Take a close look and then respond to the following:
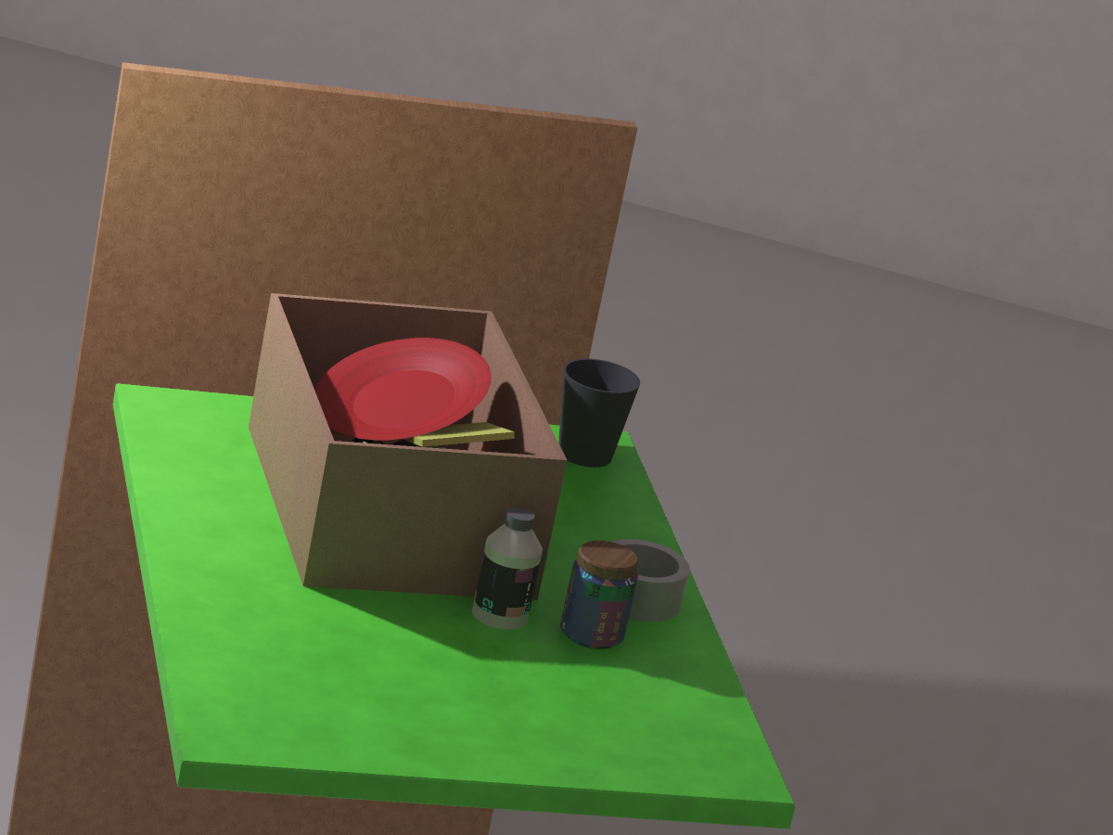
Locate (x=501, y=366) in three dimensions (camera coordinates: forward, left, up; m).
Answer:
(4.161, 0.062, 0.058)

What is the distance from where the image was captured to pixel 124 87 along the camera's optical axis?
4.415m

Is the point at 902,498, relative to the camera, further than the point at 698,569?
Yes

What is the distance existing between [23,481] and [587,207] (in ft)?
5.272

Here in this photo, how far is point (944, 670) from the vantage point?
5.894 m

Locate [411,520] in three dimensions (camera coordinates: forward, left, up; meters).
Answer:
(3.901, 0.154, -0.109)

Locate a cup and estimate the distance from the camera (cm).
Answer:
(594, 409), 427.3 cm

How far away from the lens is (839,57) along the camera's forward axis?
7325mm

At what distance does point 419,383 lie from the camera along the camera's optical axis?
4.109m

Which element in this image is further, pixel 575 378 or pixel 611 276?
pixel 611 276

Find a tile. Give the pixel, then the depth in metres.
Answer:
[462, 434], 3.996 metres

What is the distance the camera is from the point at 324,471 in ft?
12.635

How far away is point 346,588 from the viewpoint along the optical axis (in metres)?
3.920

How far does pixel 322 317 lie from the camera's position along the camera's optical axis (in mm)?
4188

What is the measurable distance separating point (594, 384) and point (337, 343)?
33.0 centimetres

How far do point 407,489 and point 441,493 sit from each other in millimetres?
38

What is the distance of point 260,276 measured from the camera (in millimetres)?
4556

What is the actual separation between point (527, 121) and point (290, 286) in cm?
35.9

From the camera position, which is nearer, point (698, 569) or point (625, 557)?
point (625, 557)
